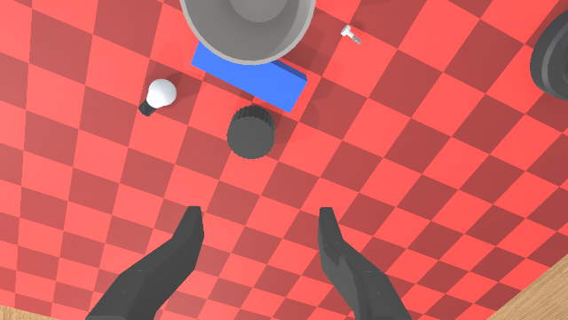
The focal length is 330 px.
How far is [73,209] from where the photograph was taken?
411mm

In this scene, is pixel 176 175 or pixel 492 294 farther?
pixel 492 294

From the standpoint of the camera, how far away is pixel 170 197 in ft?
1.316

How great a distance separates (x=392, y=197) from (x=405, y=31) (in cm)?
19.2

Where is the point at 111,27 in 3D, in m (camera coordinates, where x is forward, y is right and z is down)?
(0.303, -0.160, -0.123)

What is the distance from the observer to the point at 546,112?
13.53 inches

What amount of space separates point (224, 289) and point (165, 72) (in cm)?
32.3

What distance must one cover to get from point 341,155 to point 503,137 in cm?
17.8

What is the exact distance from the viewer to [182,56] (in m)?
0.316

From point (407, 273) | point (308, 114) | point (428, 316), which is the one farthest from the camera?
point (428, 316)

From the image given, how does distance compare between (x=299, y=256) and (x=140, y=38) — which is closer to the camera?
(x=140, y=38)

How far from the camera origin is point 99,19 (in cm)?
29.9

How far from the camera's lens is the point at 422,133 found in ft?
1.170

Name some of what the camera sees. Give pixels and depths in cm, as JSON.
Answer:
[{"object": "block", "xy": [256, 78], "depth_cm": 30.3}, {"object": "bolt", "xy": [350, 34], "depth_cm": 29.9}, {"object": "bulb", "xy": [158, 96], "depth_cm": 30.9}, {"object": "cap", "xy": [251, 132], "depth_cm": 32.4}]

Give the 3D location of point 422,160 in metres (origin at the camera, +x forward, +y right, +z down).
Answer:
(0.373, 0.159, 0.001)

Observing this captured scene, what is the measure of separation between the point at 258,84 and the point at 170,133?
120mm

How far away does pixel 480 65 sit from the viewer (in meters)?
0.319

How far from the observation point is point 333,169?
380 millimetres
